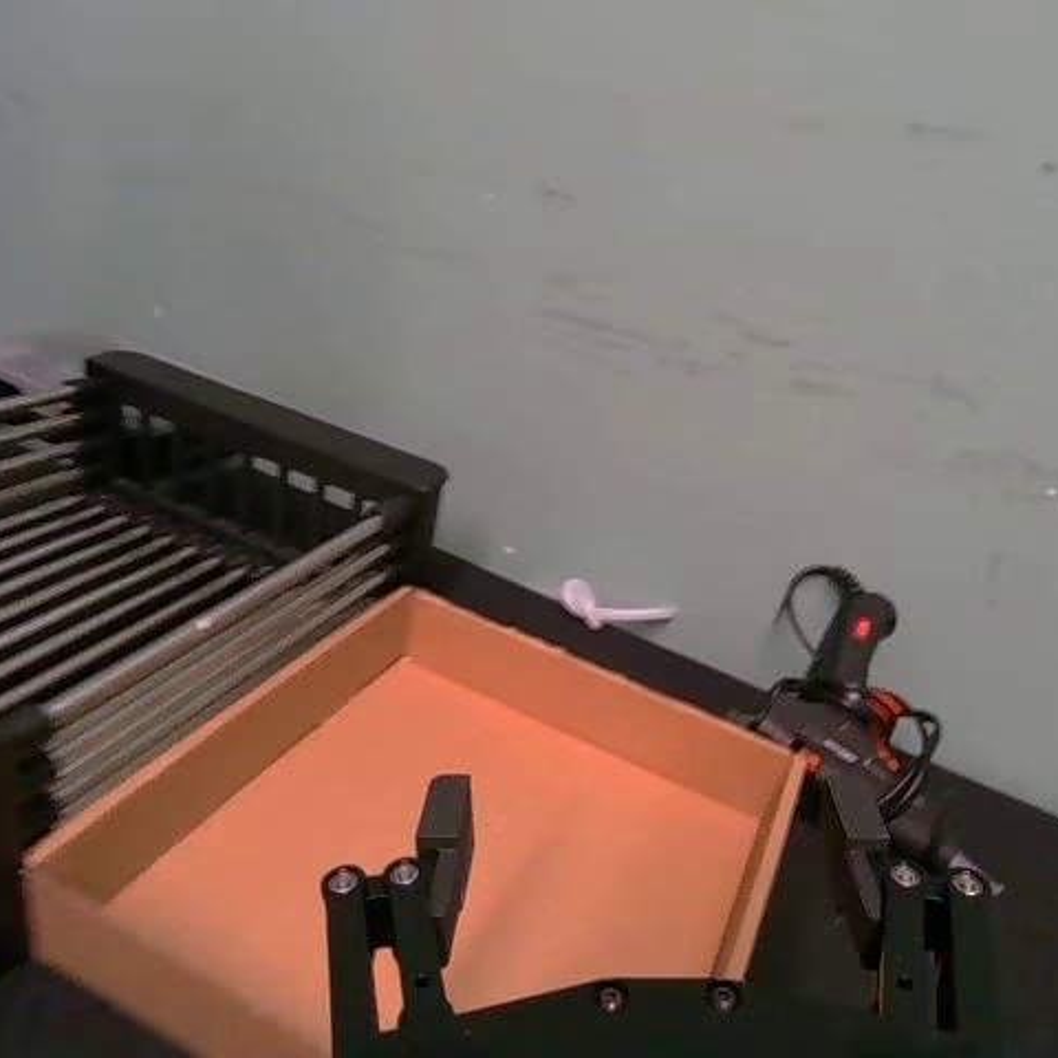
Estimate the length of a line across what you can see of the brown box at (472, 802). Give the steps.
Real span ≈ 26.9 cm
Edge pixels: (28, 884), (776, 747)
Apparent span = √((776 - 28)² + (884 - 747)²) = 760 px
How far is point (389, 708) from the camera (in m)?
0.396
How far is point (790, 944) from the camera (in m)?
0.329
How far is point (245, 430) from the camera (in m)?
0.433
